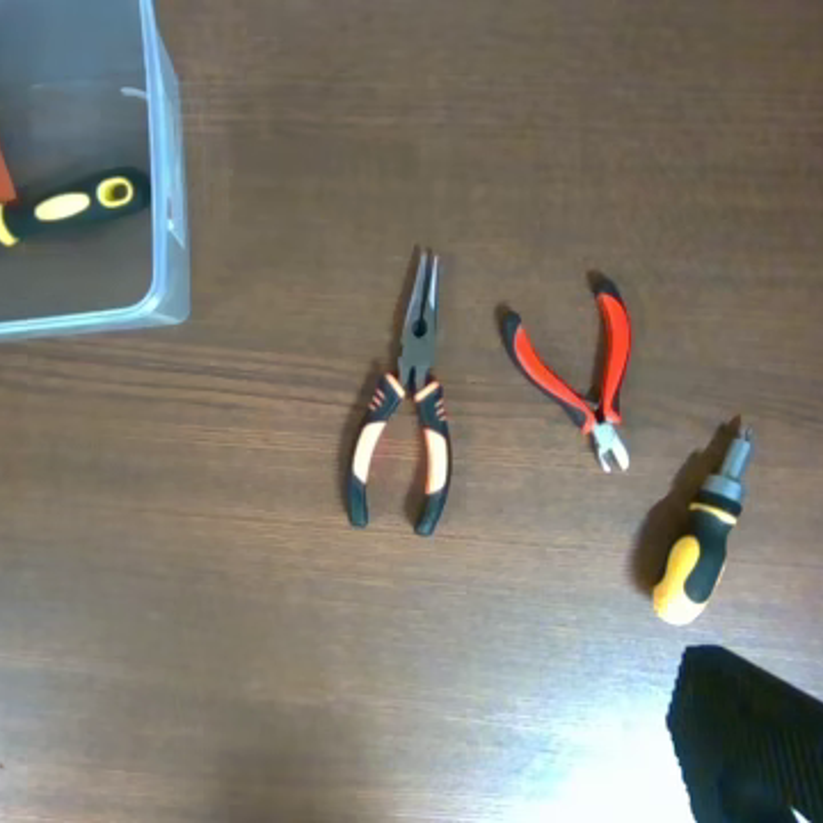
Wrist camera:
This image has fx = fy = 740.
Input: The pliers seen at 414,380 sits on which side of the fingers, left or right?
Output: That's right.
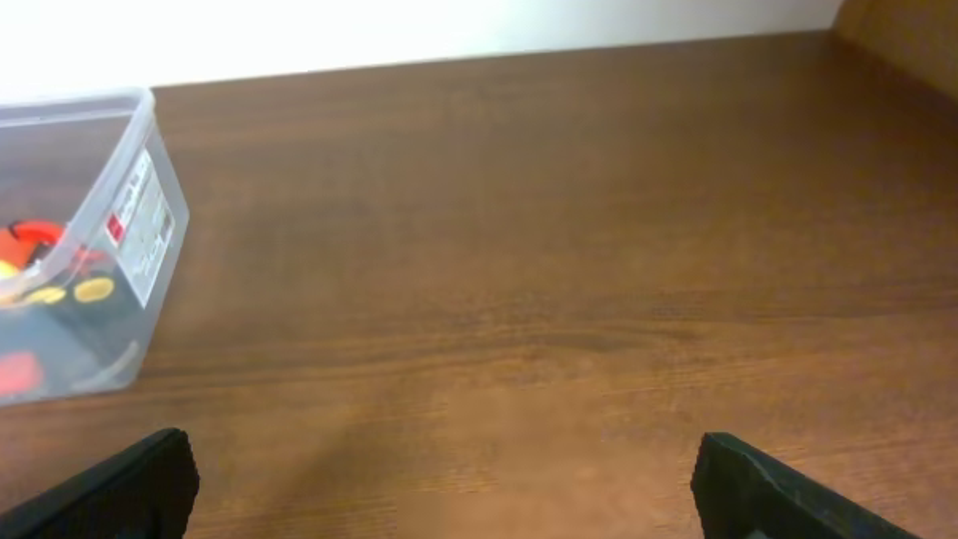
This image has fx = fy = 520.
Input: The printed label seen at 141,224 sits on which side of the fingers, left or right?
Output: That's left.
